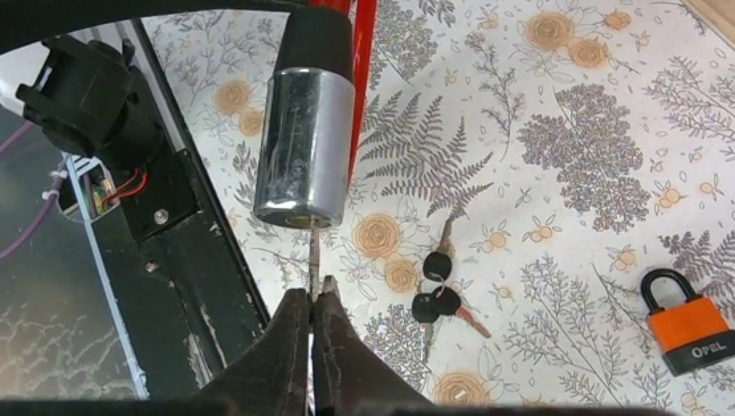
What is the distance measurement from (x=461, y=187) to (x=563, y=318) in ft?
0.433

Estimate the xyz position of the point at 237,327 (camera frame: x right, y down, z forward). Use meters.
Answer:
(-0.114, 0.105, 0.488)

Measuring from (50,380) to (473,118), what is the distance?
455 millimetres

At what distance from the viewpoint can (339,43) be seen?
16.2cm

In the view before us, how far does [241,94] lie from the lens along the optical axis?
0.575m

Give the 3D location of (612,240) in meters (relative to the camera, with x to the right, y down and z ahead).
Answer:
(0.185, 0.025, 0.453)

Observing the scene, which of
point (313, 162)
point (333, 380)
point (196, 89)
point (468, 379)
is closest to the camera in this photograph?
point (333, 380)

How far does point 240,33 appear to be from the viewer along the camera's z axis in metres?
0.603

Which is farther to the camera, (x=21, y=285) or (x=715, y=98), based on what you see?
(x=21, y=285)

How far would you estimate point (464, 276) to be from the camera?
46.6cm

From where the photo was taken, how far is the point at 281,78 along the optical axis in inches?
6.13

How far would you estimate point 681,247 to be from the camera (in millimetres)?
442

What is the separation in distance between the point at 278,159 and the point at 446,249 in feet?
1.120

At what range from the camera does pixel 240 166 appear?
1.790 feet

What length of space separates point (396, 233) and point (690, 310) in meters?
0.218

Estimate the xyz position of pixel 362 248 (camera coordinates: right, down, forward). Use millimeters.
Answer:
(-6, 35, 491)

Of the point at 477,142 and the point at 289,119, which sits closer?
the point at 289,119

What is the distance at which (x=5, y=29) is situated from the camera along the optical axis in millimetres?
164

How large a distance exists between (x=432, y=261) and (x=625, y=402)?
169 millimetres

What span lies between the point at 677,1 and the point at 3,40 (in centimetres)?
52.2

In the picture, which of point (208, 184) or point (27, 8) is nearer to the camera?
point (27, 8)

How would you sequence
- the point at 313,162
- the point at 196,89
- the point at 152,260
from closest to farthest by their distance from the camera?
the point at 313,162 < the point at 152,260 < the point at 196,89

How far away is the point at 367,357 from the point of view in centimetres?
9.7
